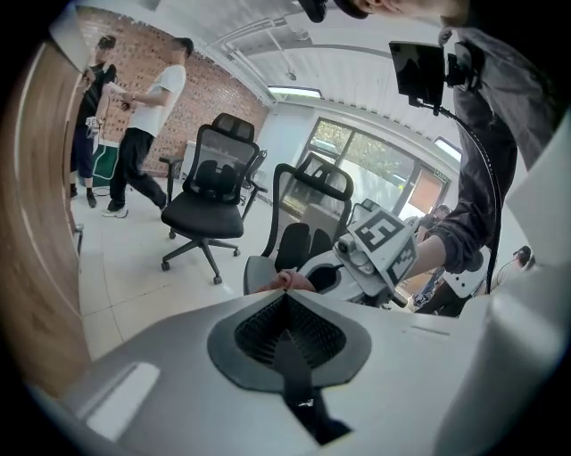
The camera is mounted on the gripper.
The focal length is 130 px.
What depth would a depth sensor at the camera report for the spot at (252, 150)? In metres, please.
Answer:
1.06
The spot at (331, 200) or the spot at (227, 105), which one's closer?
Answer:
spot at (331, 200)
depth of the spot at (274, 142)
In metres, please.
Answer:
3.34
